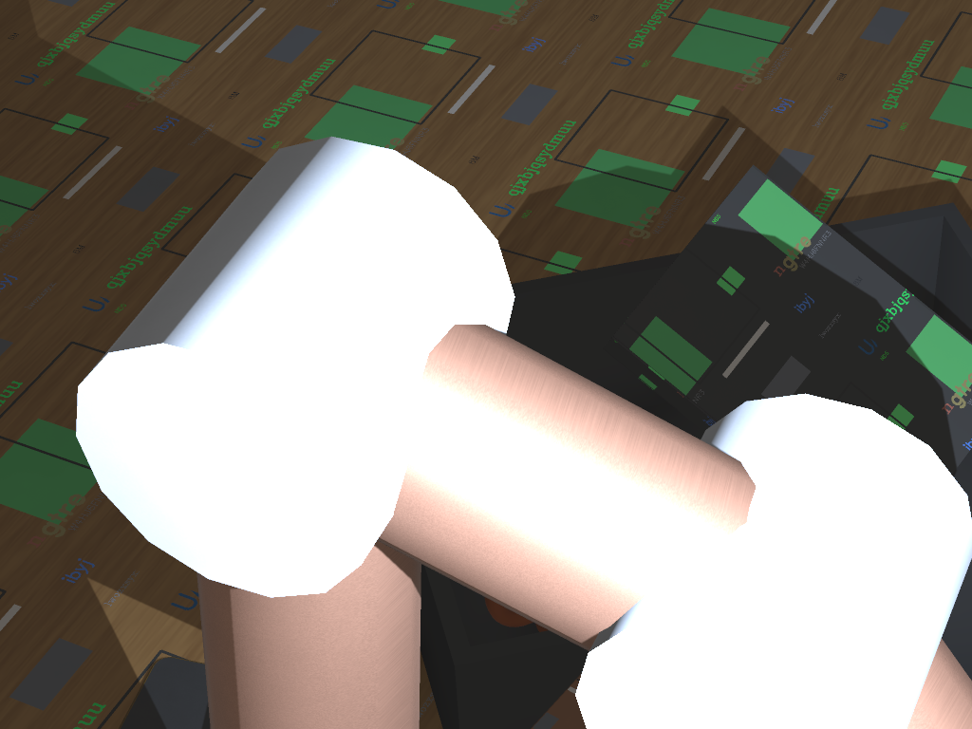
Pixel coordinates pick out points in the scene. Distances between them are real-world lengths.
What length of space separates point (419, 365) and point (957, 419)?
0.713 meters

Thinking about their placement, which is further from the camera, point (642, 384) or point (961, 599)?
point (642, 384)

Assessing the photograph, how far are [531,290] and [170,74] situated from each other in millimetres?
538

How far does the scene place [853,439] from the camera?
70.4 cm

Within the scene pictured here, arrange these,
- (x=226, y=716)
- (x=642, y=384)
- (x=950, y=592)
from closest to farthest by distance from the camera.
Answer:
(x=950, y=592), (x=226, y=716), (x=642, y=384)

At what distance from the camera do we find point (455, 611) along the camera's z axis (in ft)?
4.022

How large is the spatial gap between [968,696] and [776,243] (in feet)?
2.090

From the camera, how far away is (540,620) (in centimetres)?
69.0

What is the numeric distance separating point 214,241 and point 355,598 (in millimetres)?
125

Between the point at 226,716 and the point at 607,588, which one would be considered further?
the point at 226,716

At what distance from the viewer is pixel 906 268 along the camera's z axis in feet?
4.886

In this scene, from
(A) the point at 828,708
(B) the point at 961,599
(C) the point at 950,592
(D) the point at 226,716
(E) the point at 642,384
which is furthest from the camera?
(E) the point at 642,384

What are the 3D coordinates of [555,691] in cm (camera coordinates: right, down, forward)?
(3.8, 17.7, 122.9)

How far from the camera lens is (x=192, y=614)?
139.6 centimetres

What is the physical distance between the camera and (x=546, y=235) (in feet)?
5.457

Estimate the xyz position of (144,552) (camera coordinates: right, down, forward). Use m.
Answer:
(-0.215, 0.119, 1.437)

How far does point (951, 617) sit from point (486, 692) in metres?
0.266

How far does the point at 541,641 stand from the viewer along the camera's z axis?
3.961 feet

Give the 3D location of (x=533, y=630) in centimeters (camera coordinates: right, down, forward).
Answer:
(2.9, 16.0, 137.0)

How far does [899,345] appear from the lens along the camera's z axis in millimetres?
1317

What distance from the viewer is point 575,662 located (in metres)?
1.218

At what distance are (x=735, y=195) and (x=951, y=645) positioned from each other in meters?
0.286
